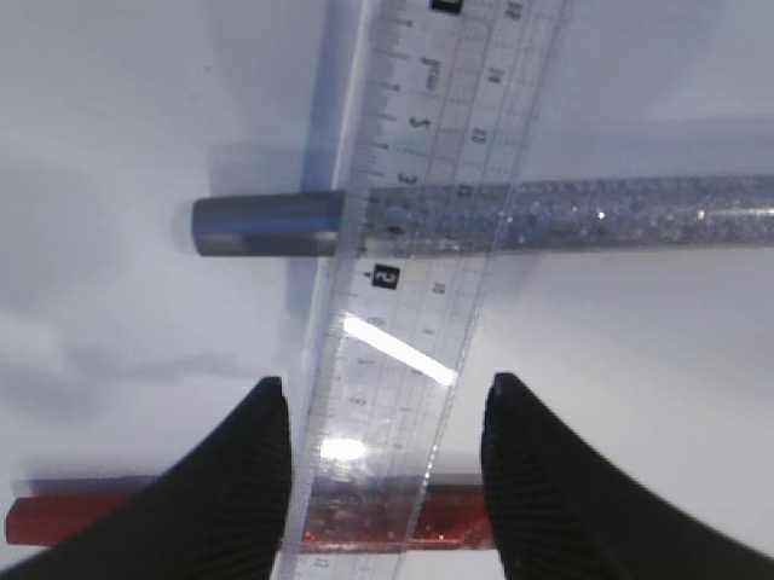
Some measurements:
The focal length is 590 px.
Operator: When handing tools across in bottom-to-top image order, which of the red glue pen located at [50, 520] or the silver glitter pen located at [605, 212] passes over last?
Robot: the silver glitter pen
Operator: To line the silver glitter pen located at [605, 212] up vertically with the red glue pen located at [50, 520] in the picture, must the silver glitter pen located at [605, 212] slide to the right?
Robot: no
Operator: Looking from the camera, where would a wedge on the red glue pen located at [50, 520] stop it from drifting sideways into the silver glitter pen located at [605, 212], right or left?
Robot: right
